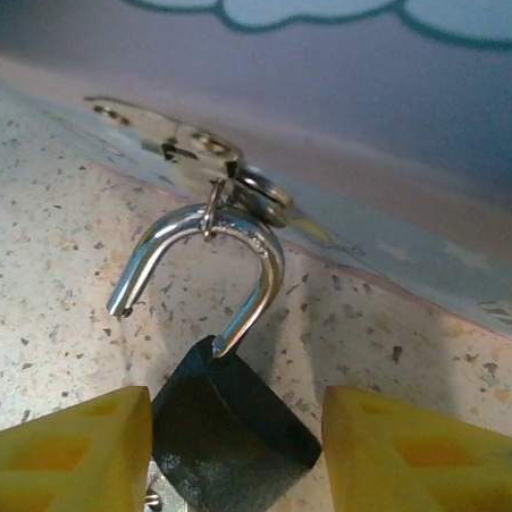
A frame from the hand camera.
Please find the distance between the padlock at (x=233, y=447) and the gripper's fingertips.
Around 0.008 meters
